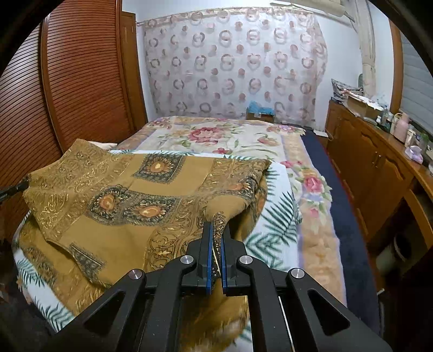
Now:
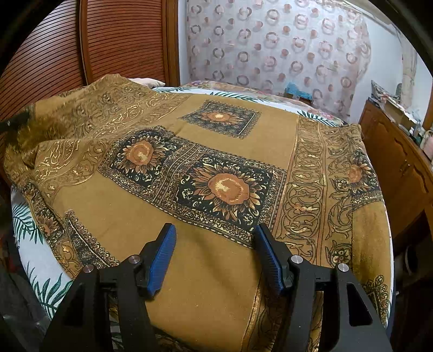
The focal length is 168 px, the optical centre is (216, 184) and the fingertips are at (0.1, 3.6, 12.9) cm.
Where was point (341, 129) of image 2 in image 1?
[250, 161]
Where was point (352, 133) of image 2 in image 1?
[257, 164]
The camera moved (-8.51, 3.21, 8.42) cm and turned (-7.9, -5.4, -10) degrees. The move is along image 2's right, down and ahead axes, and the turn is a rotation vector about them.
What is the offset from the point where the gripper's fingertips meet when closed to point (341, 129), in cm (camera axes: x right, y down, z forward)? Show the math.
In image 1: (250, 161)
Lens distortion: too large to triangulate
Estimated depth ≈ 20.1 cm
Right of the camera ≈ 19.8 cm
Down from the camera ≈ -8.7 cm
From the fingertips = (right, down, depth) - fingertips = (19.8, -8.7, 20.1) - (0.1, 3.6, 12.9) = (19.7, -12.3, 7.2) cm
If I closed now, would that point be between the fingertips? no
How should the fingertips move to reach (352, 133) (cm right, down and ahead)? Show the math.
In image 1: (257, 164)
Lens distortion: too large to triangulate
Estimated depth ≈ 17.2 cm
Right of the camera ≈ 19.6 cm
Down from the camera ≈ -7.3 cm
From the fingertips = (right, down, depth) - fingertips = (19.6, -7.3, 17.2) - (0.1, 3.6, 12.9) = (19.5, -10.9, 4.3) cm
If I closed now, would that point be between the fingertips? no
